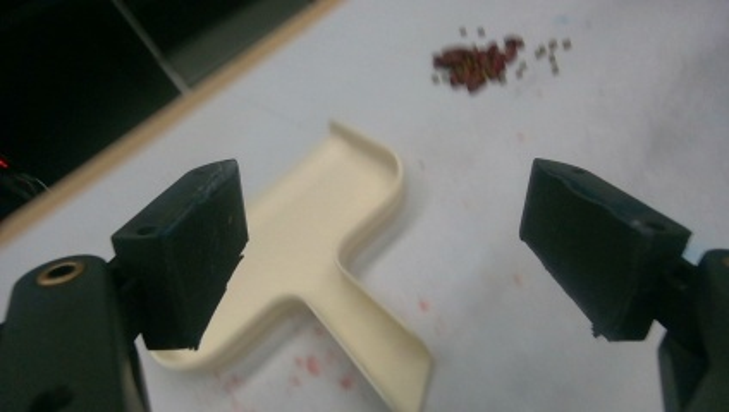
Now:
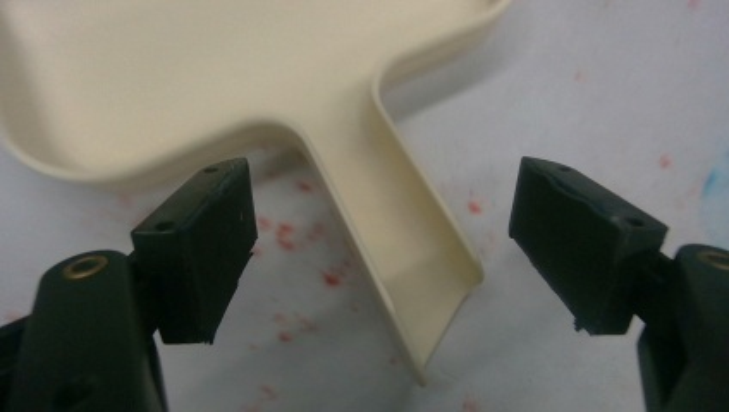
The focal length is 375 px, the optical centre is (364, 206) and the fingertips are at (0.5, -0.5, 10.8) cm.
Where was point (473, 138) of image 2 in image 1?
[411, 265]
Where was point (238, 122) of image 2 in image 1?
[270, 301]
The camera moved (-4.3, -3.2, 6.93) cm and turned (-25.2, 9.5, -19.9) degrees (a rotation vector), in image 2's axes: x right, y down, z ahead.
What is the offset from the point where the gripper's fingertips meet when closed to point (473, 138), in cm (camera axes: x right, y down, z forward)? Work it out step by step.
Match in image 1: (411, 265)
Lens distortion: small
Corrected for the turn = (411, 265) rotated by (25.2, -9.5, 19.9) degrees = (355, 102)
Parallax in x = 355 - 473 = -118 px
Pixels from centre = 355 - 364 = -9 px
Depth = (focal length · move right - pixels from centre · move ahead) / parallax = (375 · (-4.3) - (-9) · 6.93) / (-118) = (-1612.5 - (-62.37)) / (-118) = -1550.13 / (-118) = 13.1 cm
Right of the camera = (x - centre x) · depth / focal length = (473 - 364) · 13.1 / 375 = 3.8 cm
Down from the camera = (y - centre y) · depth / focal length = (138 - 206) · 13.1 / 375 = -2.4 cm
From the fingertips = (right, down, depth) - fingertips = (3.8, -2.4, 13.1) - (0.5, -0.5, 10.8) = (3.3, -1.9, 2.3) cm
Would closing now pinch that exact spot? no
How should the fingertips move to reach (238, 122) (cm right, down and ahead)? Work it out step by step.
Match in image 1: (270, 301)
Lens distortion: small
Corrected for the turn = (270, 301) rotated by (25.2, -9.5, 19.9) degrees = (200, 85)
Parallax in x = 200 - 238 = -38 px
Pixels from centre = 200 - 364 = -164 px
Depth = (focal length · move right - pixels from centre · move ahead) / parallax = (375 · (-4.3) - (-164) · 6.93) / (-38) = (-1612.5 - (-1136.52)) / (-38) = -475.98 / (-38) = 12.5 cm
Right of the camera = (x - centre x) · depth / focal length = (238 - 364) · 12.5 / 375 = -4.2 cm
Down from the camera = (y - centre y) · depth / focal length = (122 - 206) · 12.5 / 375 = -2.8 cm
From the fingertips = (right, down, depth) - fingertips = (-4.2, -2.8, 12.5) - (0.5, -0.5, 10.8) = (-4.7, -2.3, 1.7) cm
Would closing now pinch that exact spot? no
